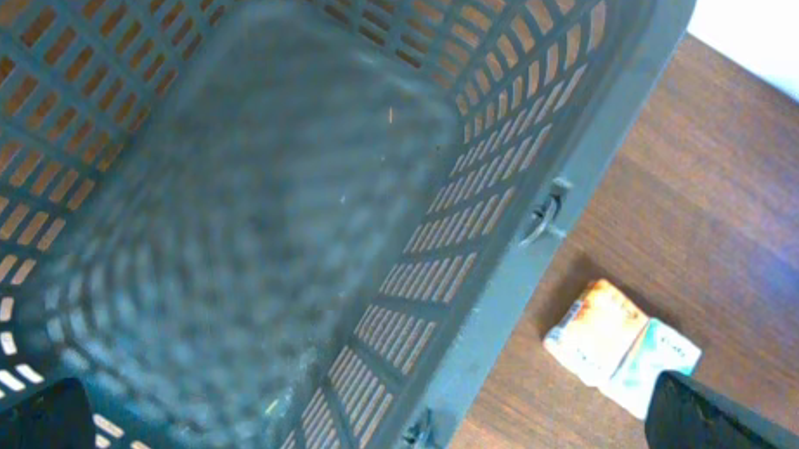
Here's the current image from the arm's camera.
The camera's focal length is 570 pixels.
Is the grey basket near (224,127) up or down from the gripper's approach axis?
down
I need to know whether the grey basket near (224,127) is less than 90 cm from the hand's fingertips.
yes
